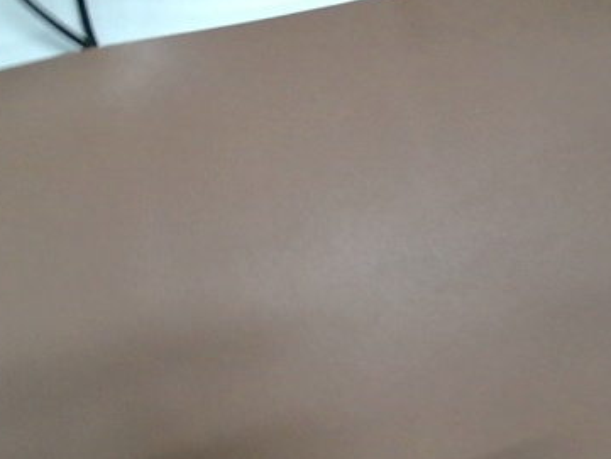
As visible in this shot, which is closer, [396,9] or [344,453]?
[344,453]

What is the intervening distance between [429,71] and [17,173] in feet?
0.930

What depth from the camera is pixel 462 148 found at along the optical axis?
0.456 meters

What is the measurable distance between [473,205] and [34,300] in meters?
0.296

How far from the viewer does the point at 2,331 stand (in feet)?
1.397

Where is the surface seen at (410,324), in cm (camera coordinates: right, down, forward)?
(7.1, 6.4, 43.8)

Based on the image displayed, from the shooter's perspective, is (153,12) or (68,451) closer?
(68,451)

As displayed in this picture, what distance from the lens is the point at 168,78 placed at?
0.453 m

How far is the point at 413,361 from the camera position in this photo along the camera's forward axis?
435mm

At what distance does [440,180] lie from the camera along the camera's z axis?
45.2cm

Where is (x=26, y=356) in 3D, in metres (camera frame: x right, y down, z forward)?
(-0.176, 0.081, 0.424)

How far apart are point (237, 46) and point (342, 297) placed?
0.607 feet

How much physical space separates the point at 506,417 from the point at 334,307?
14.0cm

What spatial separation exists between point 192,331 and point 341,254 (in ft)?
0.361

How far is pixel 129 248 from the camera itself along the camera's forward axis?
436 millimetres

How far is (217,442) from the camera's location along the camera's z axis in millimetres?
422

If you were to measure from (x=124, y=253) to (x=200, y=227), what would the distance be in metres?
0.051

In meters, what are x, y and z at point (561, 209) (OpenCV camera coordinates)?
(0.182, -0.015, 0.454)

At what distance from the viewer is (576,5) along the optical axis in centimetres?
47.4

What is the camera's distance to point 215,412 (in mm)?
424
